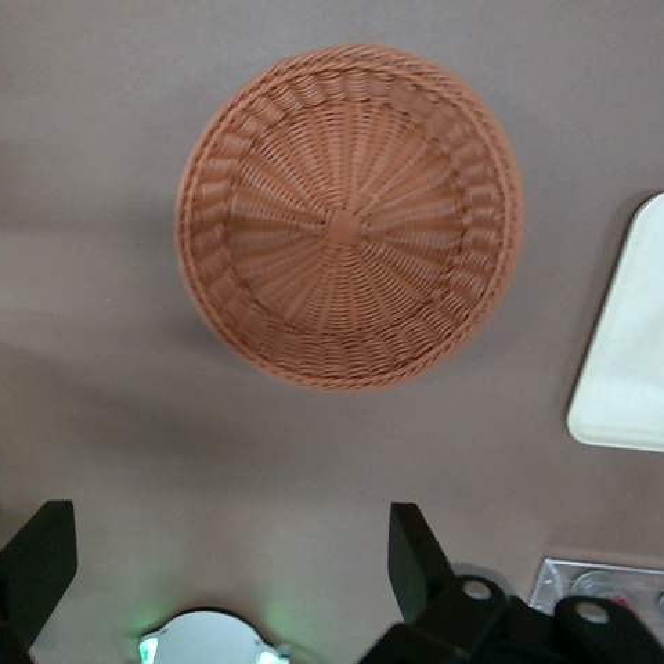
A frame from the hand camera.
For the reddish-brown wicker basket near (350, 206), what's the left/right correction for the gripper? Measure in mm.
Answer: right by 82 mm
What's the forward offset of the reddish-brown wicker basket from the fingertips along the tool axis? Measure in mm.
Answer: 351 mm
